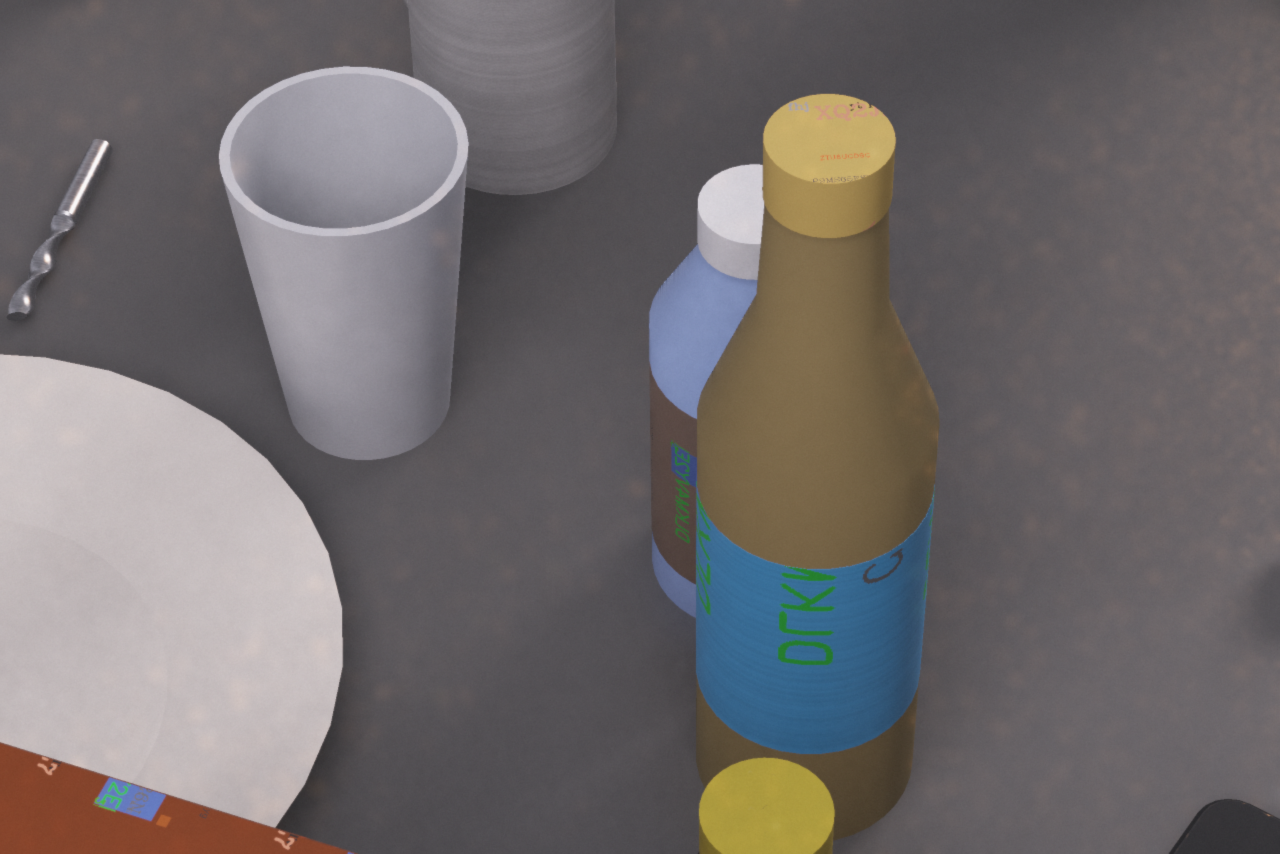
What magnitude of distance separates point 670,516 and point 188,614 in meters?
0.141

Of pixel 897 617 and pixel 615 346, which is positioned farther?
pixel 615 346

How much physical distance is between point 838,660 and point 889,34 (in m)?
0.343

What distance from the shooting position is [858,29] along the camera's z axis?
45.10 inches

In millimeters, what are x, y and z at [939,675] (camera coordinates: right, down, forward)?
(85, 70, 958)

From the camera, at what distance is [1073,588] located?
0.979 m

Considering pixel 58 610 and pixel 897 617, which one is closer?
pixel 897 617

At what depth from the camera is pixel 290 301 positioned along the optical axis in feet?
3.155

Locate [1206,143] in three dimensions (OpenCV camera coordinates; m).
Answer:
(0.185, -0.092, 1.106)

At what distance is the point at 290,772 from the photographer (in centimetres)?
91.3

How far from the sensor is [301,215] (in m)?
1.004

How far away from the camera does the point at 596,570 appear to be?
0.985 m

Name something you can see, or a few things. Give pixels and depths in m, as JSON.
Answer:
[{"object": "bottle", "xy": [817, 482], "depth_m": 0.814}]

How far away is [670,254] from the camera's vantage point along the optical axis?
1073 millimetres

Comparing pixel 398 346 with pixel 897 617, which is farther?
pixel 398 346

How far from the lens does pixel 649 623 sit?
3.188 ft

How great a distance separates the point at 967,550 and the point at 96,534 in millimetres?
254

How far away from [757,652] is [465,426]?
7.44 inches
